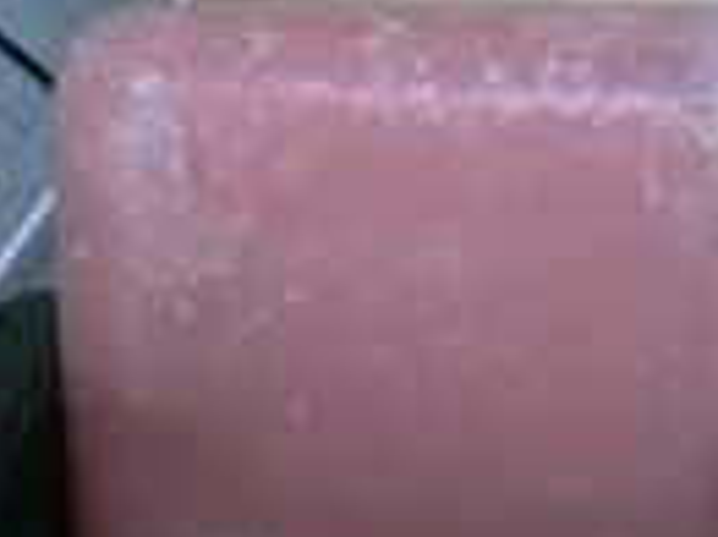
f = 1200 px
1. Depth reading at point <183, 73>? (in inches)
2.8 inches
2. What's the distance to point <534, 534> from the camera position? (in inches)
3.0 inches
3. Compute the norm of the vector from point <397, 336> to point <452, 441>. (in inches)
0.3 inches
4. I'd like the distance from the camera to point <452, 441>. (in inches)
2.9 inches
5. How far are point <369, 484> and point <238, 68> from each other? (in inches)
1.1 inches
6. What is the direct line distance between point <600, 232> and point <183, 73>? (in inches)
1.1 inches
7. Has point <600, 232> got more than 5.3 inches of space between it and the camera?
no
